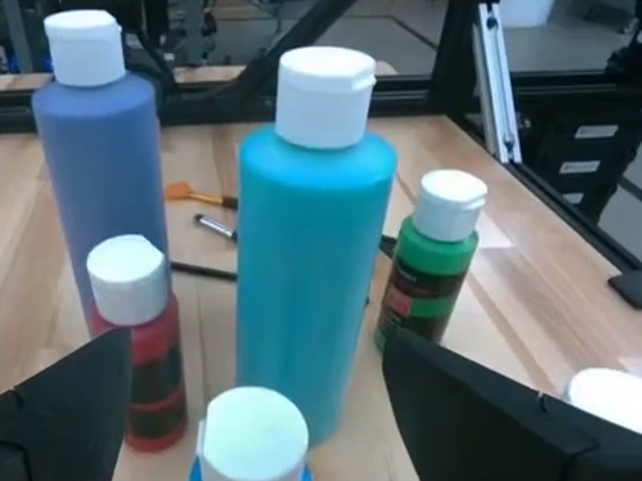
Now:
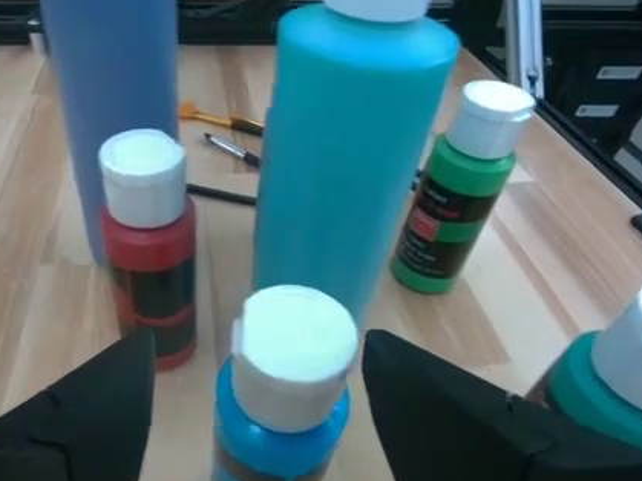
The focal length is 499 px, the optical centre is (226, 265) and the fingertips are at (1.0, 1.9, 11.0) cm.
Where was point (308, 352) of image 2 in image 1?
[264, 452]
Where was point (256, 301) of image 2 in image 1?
[220, 401]
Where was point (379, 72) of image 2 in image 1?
[324, 193]
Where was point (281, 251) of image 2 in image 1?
[258, 343]
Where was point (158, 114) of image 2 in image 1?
[143, 214]
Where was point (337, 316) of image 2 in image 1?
[291, 416]
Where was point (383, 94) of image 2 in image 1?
[330, 209]
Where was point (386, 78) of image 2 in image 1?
[331, 197]
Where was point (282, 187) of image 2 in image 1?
[251, 285]
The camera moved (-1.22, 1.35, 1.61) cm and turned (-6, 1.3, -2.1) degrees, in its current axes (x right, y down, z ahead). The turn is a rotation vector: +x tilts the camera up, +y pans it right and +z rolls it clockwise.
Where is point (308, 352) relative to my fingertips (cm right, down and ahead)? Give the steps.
In image 1: (264, 452)
Lens distortion: small
With the camera's turn undone = (264, 452) rotated by (6, -1.3, 2.1) degrees = (246, 395)
Parallax in x = 246 - 308 = -62 px
Pixels from centre = 246 - 226 = 20 px
Depth = (focal length * move right - pixels from centre * move ahead) / parallax = (499 * (-1.22) - 20 * 1.61) / (-62) = (-608.78 - 32.2) / (-62) = -640.98 / (-62) = 10.3 cm
Right of the camera = (x - centre x) * depth / focal length = (308 - 226) * 10.3 / 499 = 1.7 cm
Down from the camera = (y - centre y) * depth / focal length = (352 - 265) * 10.3 / 499 = 1.8 cm
From the fingertips = (right, down, depth) - fingertips = (1.7, 1.8, 10.3) - (1.0, 1.9, 11.0) = (0.7, -0.1, -0.7) cm
Between the fingers? yes
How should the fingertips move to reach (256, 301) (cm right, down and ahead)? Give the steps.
In image 1: (220, 401)
Lens distortion: small
With the camera's turn undone = (220, 401) rotated by (6, -1.3, 2.1) degrees = (205, 346)
Parallax in x = 205 - 256 = -51 px
Pixels from centre = 205 - 226 = -21 px
Depth = (focal length * move right - pixels from centre * move ahead) / parallax = (499 * (-1.22) - (-21) * 1.61) / (-51) = (-608.78 - (-33.81)) / (-51) = -574.97 / (-51) = 11.3 cm
Right of the camera = (x - centre x) * depth / focal length = (256 - 226) * 11.3 / 499 = 0.7 cm
Down from the camera = (y - centre y) * depth / focal length = (301 - 265) * 11.3 / 499 = 0.8 cm
From the fingertips = (right, down, depth) - fingertips = (0.7, 0.8, 11.3) - (1.0, 1.9, 11.0) = (-0.3, -1.1, 0.3) cm
Between the fingers? maybe
